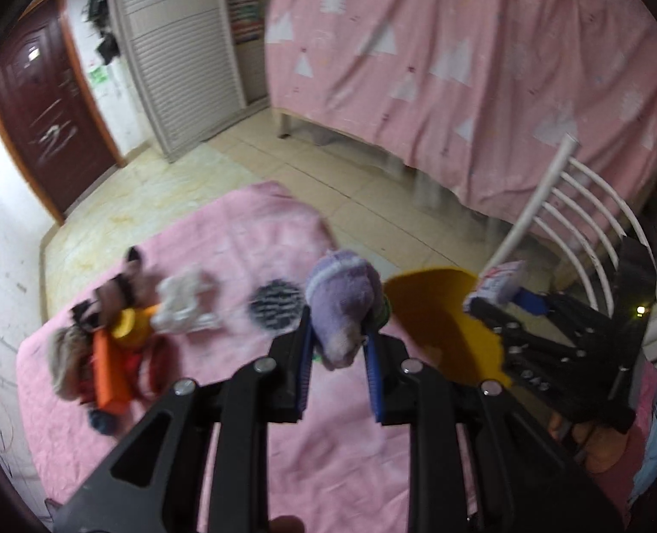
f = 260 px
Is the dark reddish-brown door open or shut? Shut
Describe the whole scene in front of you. Two black gripper jaws hold a purple, soft-looking item above a surface covered in pink cloth, where a pile of mixed items lies to the left. A yellow container and another black gripper are on the right. Behind them are a tiled floor, a pink patterned drape and a dark reddish-brown door.
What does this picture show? A black gripper is holding a soft purple item over a pink cloth-covered surface in a room with a tiled floor.
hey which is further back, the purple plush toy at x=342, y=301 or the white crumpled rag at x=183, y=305 The white crumpled rag is more distant.
